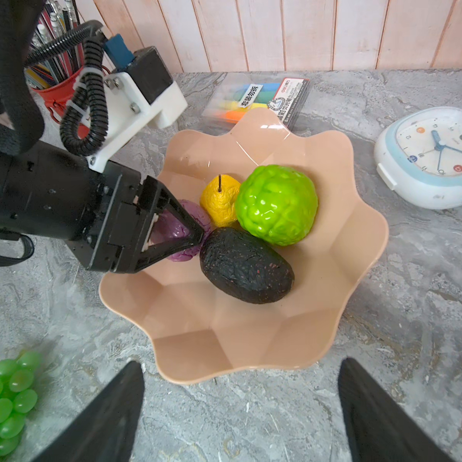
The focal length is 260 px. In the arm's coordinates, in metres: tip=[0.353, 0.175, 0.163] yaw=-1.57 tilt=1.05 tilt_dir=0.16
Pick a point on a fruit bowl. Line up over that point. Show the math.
Fruit bowl: at (213, 334)
Going straight down, the gripper lands at: (282, 388)
Gap right in the picture ~ -0.051 m
Gap up in the picture ~ 0.037 m
Picture right, in the arm's axes = (cos(yaw), sin(yaw)) = (cos(-1.57), sin(-1.57)) = (0.001, -1.000)
Picture up, in the arm's axes = (-sin(yaw), cos(yaw)) = (1.000, 0.001)
Move = gap right * picture right + gap up * picture up = -0.051 * (0.001, -1.000) + 0.037 * (1.000, 0.001) = (0.037, 0.051) m
New position = tip + move = (0.353, 0.175) + (0.037, 0.051) = (0.390, 0.226) m
Length of the move = sqrt(0.037**2 + 0.051**2) = 0.063 m
Lined up before moving (within 0.02 m)? 0.063 >= 0.02, so no
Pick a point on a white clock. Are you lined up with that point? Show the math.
White clock: at (441, 158)
Going straight down, the gripper lands at: (282, 388)
Gap right in the picture ~ 0.170 m
Gap up in the picture ~ 0.170 m
Picture right, in the arm's axes = (cos(yaw), sin(yaw)) = (cos(-1.57), sin(-1.57)) = (0.001, -1.000)
Picture up, in the arm's axes = (-sin(yaw), cos(yaw)) = (1.000, 0.001)
Move = gap right * picture right + gap up * picture up = 0.170 * (0.001, -1.000) + 0.170 * (1.000, 0.001) = (0.170, -0.170) m
New position = tip + move = (0.353, 0.175) + (0.170, -0.170) = (0.523, 0.005) m
Length of the move = sqrt(0.170**2 + (-0.170)**2) = 0.240 m
Lined up (within 0.02 m)? 0.240 >= 0.02, so no
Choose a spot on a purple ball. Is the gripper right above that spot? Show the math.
Purple ball: at (169, 230)
Going straight down, the gripper lands at: (282, 388)
Gap right in the picture ~ -0.081 m
Gap up in the picture ~ 0.115 m
Picture right, in the arm's axes = (cos(yaw), sin(yaw)) = (cos(-1.57), sin(-1.57)) = (0.001, -1.000)
Picture up, in the arm's axes = (-sin(yaw), cos(yaw)) = (1.000, 0.001)
Move = gap right * picture right + gap up * picture up = -0.081 * (0.001, -1.000) + 0.115 * (1.000, 0.001) = (0.115, 0.081) m
New position = tip + move = (0.353, 0.175) + (0.115, 0.081) = (0.468, 0.256) m
Length of the move = sqrt(0.115**2 + 0.081**2) = 0.141 m
Lined up (within 0.02 m)? 0.141 >= 0.02, so no
